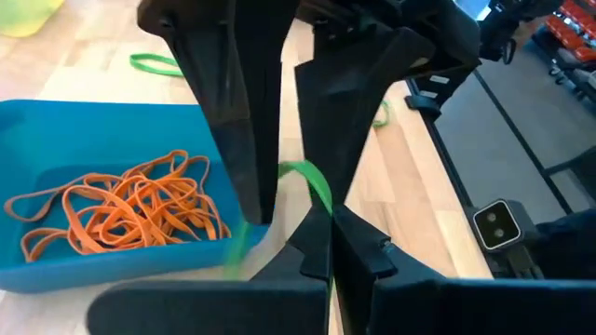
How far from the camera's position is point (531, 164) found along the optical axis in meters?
1.92

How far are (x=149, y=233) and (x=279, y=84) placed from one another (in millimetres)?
182

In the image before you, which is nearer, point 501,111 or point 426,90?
point 426,90

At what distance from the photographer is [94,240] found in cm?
21.3

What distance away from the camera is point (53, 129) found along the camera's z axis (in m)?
0.23

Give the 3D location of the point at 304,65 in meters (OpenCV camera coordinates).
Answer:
(0.002, -0.050, 0.144)

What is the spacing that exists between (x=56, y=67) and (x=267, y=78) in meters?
0.36

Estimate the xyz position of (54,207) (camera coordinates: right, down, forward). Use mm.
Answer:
(-195, 30, 237)

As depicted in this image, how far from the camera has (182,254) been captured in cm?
19.7

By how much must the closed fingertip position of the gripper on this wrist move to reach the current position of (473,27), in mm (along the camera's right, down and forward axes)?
(71, -86, 30)

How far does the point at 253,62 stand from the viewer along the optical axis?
8.6 centimetres

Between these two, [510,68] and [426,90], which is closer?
[426,90]

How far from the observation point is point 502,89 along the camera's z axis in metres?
2.44

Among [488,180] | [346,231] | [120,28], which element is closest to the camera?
[346,231]

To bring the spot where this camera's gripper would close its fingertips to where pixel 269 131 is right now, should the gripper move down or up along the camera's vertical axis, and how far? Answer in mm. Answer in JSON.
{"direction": "up", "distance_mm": 31}

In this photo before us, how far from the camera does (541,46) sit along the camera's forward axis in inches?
119.59

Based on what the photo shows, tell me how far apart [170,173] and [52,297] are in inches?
4.61

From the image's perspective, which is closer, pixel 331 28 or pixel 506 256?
pixel 331 28

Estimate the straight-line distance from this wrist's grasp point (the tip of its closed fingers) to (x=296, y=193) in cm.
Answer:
20.3

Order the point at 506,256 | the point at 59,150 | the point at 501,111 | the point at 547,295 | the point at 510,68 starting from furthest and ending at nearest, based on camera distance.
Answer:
the point at 510,68
the point at 501,111
the point at 506,256
the point at 59,150
the point at 547,295

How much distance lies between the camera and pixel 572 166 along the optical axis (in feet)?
6.28

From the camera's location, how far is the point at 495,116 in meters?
2.15

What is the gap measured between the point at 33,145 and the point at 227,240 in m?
0.18

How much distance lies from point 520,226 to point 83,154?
0.41 m

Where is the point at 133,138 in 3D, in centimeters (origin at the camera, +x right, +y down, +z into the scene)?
(-14.5, -2.8, 26.1)

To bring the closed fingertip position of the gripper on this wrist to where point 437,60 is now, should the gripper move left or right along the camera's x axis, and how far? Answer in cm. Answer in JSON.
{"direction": "right", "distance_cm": 5.9}
